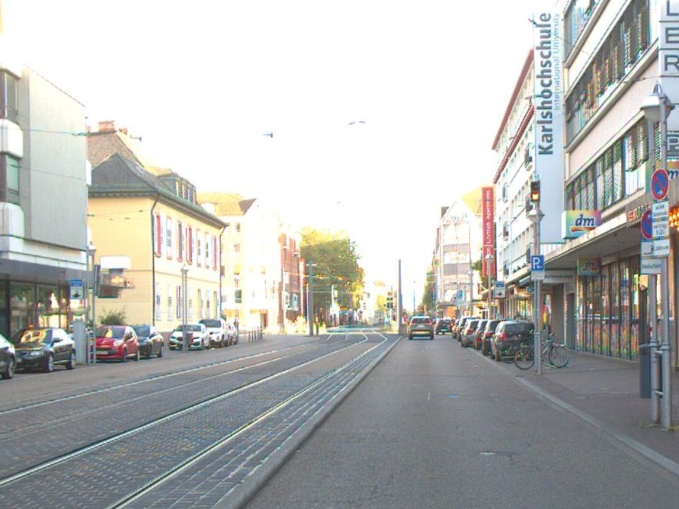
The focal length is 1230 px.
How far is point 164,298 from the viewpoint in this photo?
3121 inches

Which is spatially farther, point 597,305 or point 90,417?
point 597,305

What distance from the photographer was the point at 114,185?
76.3m

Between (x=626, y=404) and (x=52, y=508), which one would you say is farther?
(x=626, y=404)

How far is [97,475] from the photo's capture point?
1179cm

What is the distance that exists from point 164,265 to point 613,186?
142 feet

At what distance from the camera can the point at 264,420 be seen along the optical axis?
17.9 meters

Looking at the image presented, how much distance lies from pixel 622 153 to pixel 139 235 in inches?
1658

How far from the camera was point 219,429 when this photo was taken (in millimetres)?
16358

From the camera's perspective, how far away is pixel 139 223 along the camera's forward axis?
7627 centimetres

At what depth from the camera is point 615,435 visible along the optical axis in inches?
625

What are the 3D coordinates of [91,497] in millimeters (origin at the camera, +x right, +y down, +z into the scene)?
(-2042, 1919, 10302)

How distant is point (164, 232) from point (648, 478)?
69598 millimetres

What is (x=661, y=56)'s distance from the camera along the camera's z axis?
2962 centimetres

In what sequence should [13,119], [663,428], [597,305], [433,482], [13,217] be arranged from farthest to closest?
[13,119]
[13,217]
[597,305]
[663,428]
[433,482]

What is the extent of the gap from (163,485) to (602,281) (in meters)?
35.9

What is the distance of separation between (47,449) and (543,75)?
43.6m

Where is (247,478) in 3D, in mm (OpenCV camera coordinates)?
(-820, 1904, 11038)

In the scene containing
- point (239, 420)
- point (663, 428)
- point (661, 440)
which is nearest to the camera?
point (661, 440)

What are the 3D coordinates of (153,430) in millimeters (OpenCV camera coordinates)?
(-2481, 2246, 16699)

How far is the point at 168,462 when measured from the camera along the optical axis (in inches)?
497

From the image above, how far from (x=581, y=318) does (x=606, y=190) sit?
9.37m
